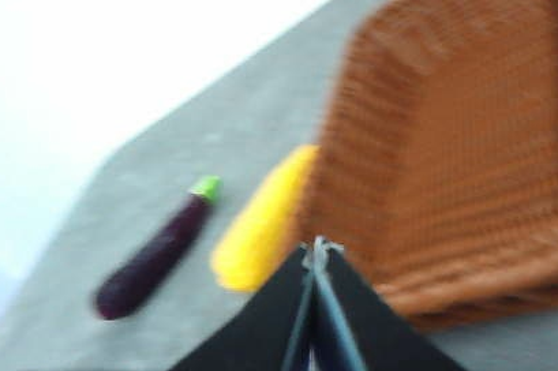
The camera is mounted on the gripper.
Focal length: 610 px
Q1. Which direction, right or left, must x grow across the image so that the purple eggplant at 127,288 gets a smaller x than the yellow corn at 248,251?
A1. Right

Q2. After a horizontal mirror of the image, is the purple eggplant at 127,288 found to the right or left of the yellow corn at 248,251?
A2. Right

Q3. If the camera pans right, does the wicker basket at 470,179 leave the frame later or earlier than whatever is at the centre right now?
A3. Later

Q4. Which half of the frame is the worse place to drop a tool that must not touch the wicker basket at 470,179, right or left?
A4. Right

